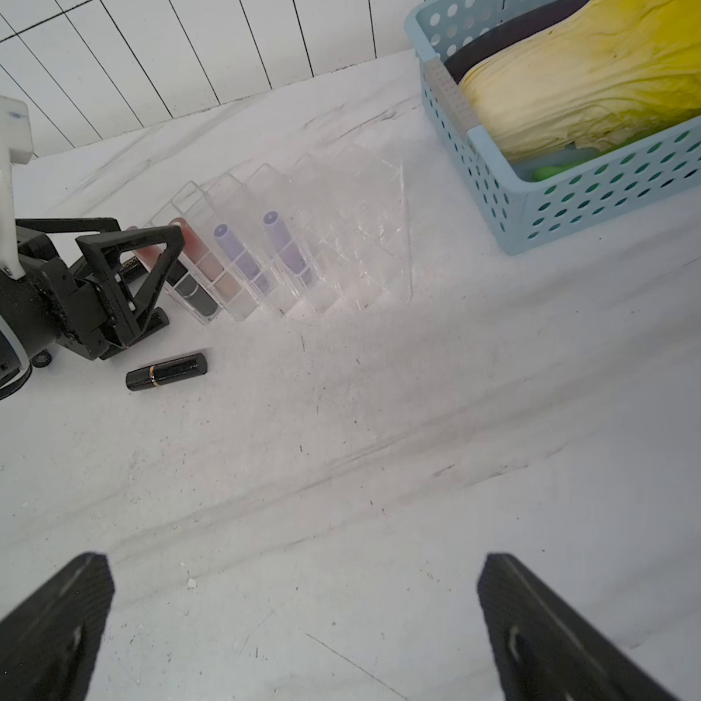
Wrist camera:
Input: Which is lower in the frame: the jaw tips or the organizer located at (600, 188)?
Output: The jaw tips are lower in the frame.
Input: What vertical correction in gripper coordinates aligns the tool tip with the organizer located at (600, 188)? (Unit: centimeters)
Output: You'd move 6.2 centimeters up.
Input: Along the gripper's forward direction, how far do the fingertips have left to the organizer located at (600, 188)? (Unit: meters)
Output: Estimated 0.218 meters.
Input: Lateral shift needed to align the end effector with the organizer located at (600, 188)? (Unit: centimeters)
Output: Just about 20.2 centimeters to the right.
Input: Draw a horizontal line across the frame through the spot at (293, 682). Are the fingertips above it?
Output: Yes.
